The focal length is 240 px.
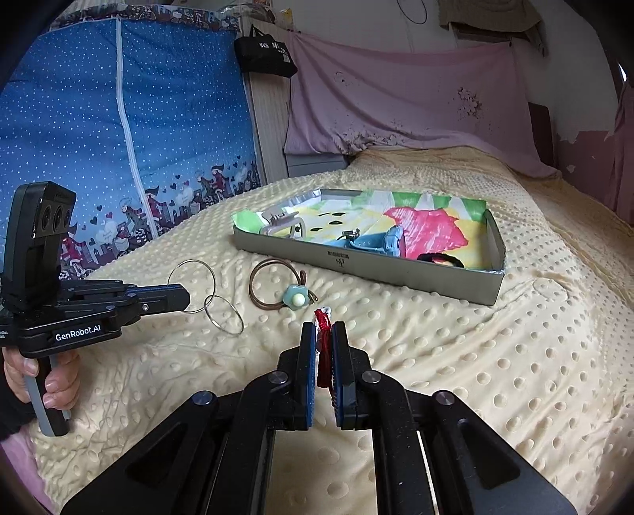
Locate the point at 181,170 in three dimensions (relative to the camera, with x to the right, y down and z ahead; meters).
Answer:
(-0.596, -0.422, 0.876)

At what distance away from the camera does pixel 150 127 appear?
0.70 m

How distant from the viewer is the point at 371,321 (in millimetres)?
191

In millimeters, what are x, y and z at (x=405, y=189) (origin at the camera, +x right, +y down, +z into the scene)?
(223, -199, 578)

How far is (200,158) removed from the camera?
0.95 meters

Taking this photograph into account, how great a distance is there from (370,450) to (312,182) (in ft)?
2.22

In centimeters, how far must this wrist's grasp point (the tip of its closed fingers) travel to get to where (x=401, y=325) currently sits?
8.4

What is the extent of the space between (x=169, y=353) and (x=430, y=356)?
0.22 meters

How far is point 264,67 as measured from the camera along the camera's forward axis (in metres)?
1.05

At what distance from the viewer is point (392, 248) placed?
22.6 cm

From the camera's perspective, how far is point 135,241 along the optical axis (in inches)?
29.07

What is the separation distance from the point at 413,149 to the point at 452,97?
0.60 meters

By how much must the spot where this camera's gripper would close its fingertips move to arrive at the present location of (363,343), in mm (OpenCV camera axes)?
(32, 19, 43)

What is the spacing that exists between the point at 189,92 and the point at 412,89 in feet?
4.54

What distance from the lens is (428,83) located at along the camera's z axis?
1187 millimetres

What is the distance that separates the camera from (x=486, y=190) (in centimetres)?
53.1

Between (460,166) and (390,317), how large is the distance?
3.258ft

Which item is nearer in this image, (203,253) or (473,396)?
(473,396)

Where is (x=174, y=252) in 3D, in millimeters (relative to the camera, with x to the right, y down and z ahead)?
(-249, -26, 369)

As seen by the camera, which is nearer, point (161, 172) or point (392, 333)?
point (392, 333)

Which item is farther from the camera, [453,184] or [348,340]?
[453,184]

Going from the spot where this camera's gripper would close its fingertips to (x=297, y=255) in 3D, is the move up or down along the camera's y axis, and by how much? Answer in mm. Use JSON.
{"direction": "up", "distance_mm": 50}

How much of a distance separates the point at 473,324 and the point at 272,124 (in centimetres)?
164.6

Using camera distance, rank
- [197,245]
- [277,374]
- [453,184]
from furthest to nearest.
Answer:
[453,184]
[197,245]
[277,374]

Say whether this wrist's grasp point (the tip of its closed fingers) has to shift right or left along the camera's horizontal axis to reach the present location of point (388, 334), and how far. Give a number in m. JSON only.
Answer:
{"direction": "right", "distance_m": 0.052}

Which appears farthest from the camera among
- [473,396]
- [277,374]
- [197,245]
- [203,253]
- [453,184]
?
[453,184]

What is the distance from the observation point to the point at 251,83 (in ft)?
3.80
